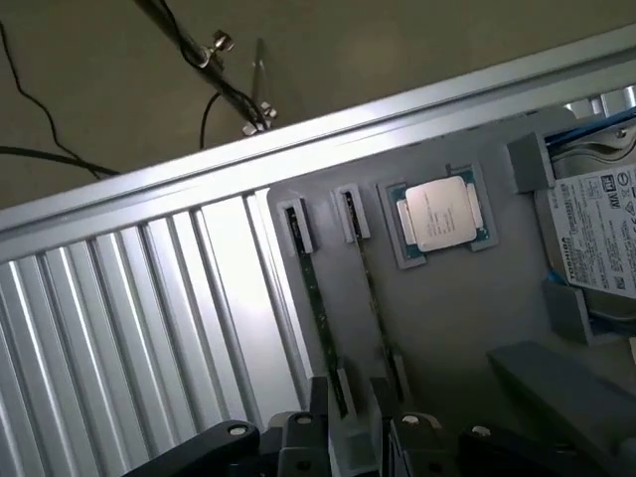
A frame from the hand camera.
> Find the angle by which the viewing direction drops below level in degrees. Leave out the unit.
86
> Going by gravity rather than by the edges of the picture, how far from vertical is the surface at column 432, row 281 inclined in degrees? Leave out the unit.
89
